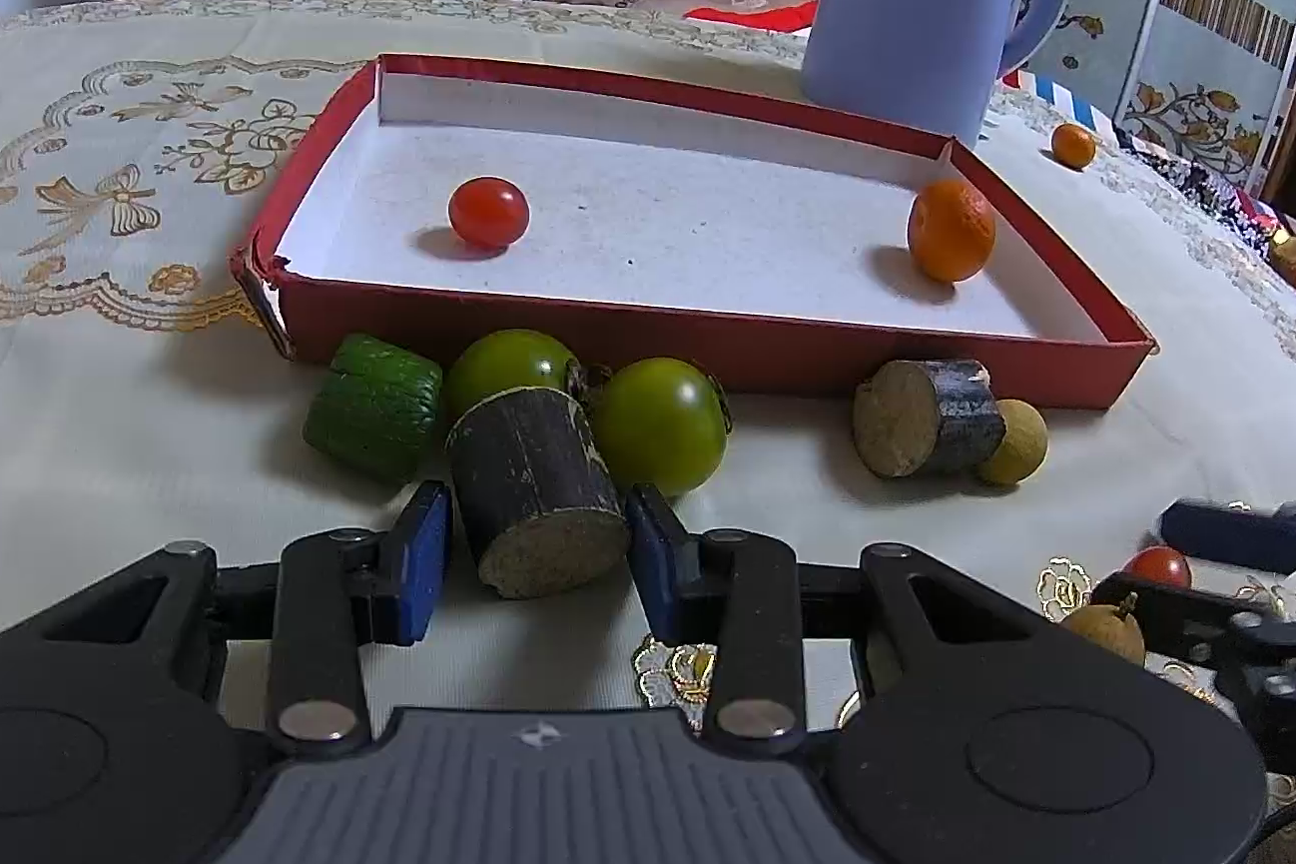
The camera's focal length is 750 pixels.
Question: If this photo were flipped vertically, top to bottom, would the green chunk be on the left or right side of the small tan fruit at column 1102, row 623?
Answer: left

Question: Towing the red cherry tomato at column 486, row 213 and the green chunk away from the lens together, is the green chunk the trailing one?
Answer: yes

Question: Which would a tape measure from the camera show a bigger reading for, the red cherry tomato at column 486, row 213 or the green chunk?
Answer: the red cherry tomato

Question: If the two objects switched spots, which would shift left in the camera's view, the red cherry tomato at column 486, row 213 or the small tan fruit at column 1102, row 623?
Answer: the small tan fruit

